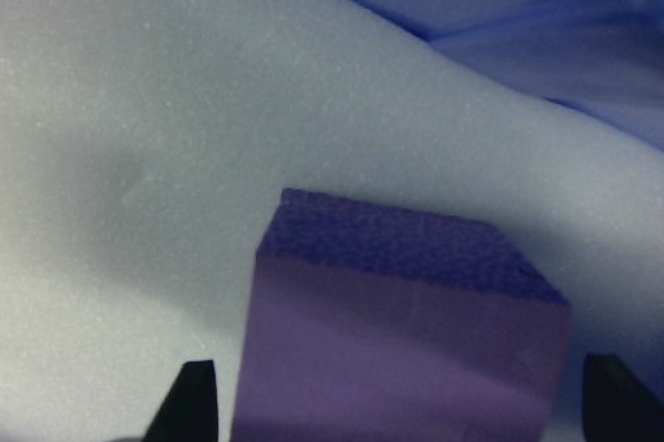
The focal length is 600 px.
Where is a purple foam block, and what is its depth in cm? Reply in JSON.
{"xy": [398, 365], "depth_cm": 11.4}
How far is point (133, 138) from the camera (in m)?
0.166
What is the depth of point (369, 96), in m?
0.165
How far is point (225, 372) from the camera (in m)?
0.175
